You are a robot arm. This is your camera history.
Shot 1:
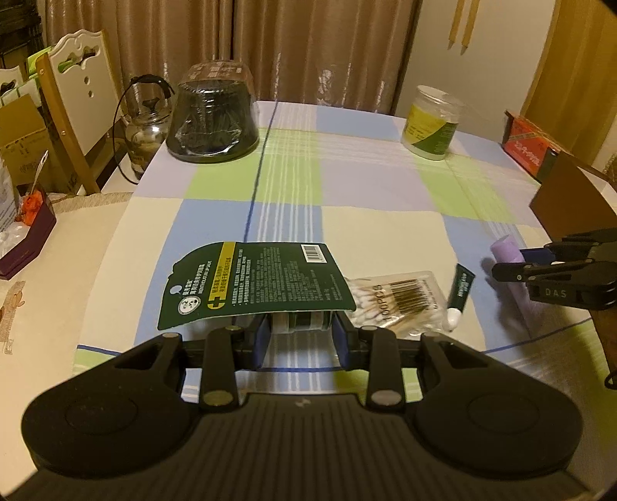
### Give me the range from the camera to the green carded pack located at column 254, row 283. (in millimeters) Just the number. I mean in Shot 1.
158

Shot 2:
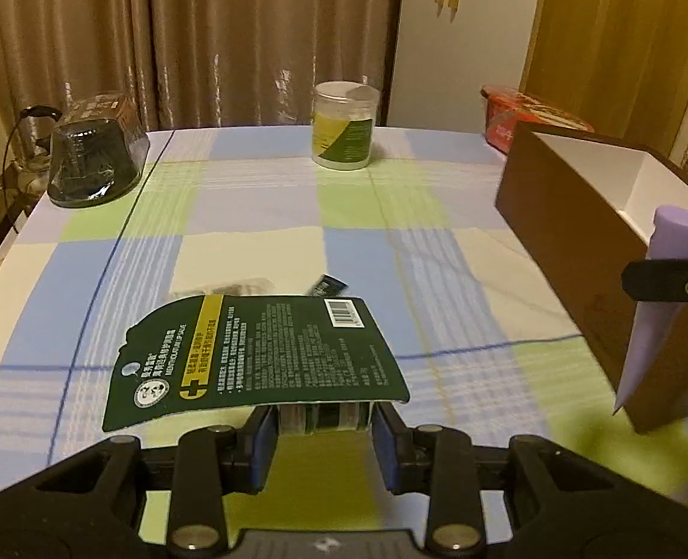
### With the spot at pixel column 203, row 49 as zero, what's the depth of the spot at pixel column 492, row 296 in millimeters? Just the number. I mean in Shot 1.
-790

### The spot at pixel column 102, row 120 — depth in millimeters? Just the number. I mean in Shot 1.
729

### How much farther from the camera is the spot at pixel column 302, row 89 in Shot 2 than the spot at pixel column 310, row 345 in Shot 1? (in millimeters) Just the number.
1263

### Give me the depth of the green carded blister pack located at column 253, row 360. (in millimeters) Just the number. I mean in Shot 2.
156

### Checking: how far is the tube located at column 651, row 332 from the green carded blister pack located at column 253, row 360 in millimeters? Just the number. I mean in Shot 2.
198

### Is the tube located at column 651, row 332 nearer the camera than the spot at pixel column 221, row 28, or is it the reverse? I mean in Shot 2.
tube located at column 651, row 332

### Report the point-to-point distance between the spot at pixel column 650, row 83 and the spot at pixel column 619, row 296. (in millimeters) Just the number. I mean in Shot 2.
749

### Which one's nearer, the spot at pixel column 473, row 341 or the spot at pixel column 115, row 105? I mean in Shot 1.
spot at pixel column 473, row 341

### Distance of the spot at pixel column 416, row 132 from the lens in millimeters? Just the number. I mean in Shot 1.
391

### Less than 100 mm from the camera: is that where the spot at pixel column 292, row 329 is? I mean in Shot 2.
no

